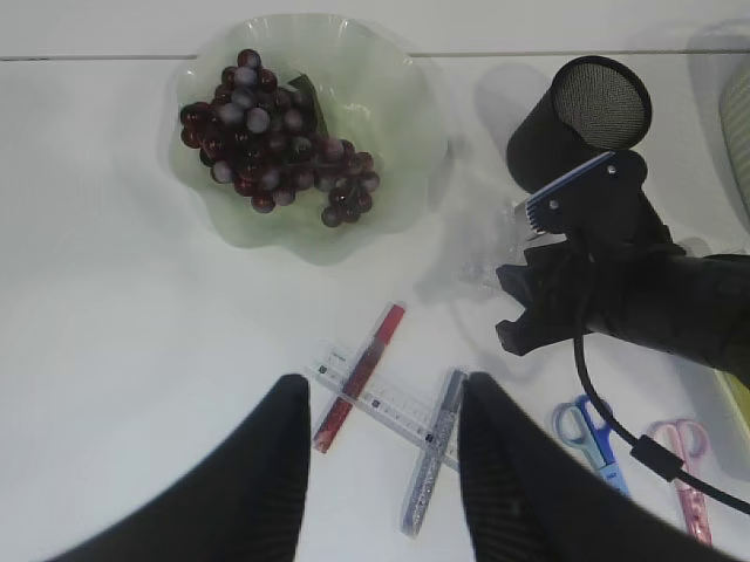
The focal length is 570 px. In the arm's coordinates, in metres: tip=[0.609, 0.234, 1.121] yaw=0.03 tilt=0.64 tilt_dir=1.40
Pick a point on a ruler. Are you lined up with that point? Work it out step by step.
Ruler: at (387, 404)
Going straight down, the gripper lands at: (313, 414)
Error right in the picture ≈ 0.059 m
Error up in the picture ≈ 0.008 m
Picture right, in the arm's axes = (cos(yaw), sin(yaw)) = (cos(0.03), sin(0.03)) = (1.000, 0.030)
Picture up, in the arm's axes = (-sin(yaw), cos(yaw)) = (-0.030, 1.000)
Move = error right · picture right + error up · picture up = 0.059 · (1.000, 0.030) + 0.008 · (-0.030, 1.000) = (0.059, 0.010) m
Target = tip + move = (0.609, 0.234) + (0.059, 0.010) = (0.668, 0.244) m
Distance to move = √(0.059² + 0.010²) = 0.060 m
Lined up (within 0.02 m)? 0.060 ≥ 0.02, so no
